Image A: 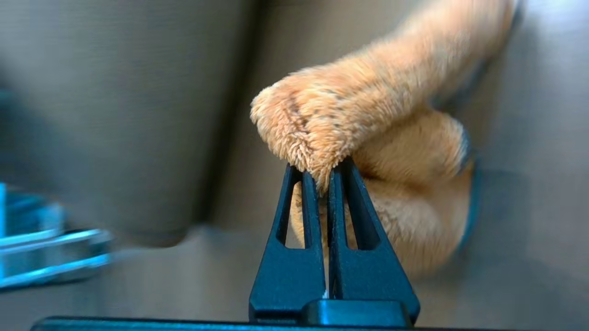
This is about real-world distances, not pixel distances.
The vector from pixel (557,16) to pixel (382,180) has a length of 5.5 inches.
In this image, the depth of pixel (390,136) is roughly 5.3 inches.
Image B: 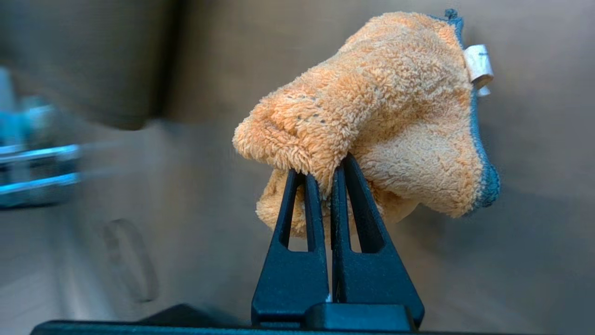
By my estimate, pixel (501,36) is 7.2 inches from the camera.
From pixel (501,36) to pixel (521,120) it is 2.1 inches.
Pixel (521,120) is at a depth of 7.3 inches.
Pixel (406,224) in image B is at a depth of 10.4 inches.
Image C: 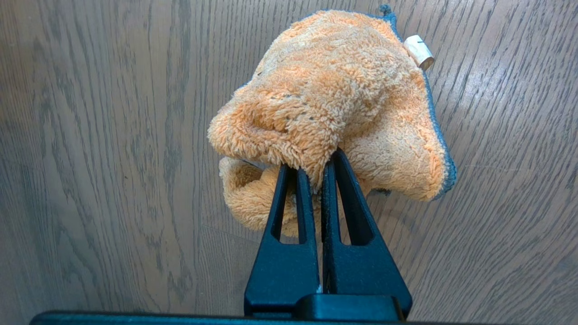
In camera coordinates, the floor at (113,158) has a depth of 14.0 inches.
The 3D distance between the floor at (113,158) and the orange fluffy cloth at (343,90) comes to 13.3 inches.
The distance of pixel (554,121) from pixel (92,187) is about 19.2 inches.
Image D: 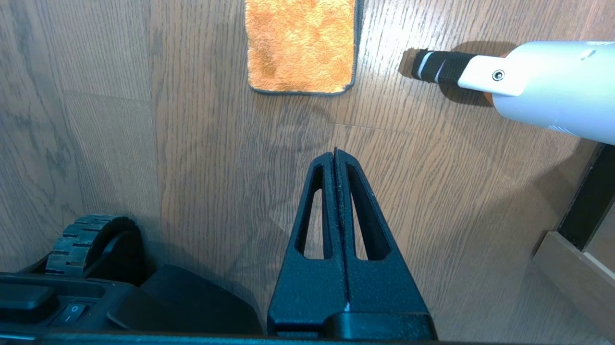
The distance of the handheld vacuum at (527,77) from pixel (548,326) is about 19.9 inches.
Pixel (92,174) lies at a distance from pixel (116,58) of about 7.3 inches.
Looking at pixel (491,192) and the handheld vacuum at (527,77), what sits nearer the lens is the handheld vacuum at (527,77).
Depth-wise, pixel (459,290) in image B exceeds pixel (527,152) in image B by 2.2 inches.
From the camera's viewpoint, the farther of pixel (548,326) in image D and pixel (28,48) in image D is pixel (548,326) in image D.
